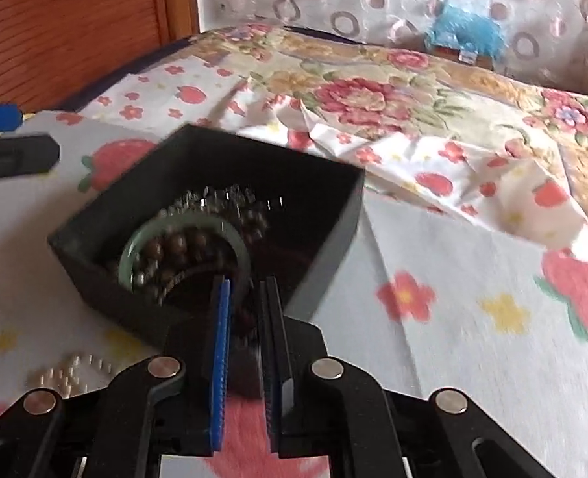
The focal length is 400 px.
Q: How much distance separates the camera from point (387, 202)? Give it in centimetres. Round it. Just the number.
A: 29
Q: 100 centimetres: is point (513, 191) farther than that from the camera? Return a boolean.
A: false
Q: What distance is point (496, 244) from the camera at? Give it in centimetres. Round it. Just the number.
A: 26
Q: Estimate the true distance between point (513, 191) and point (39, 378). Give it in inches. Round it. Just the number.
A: 29
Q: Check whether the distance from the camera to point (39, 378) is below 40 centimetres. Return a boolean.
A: true
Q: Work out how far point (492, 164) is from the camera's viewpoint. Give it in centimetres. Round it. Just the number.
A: 75
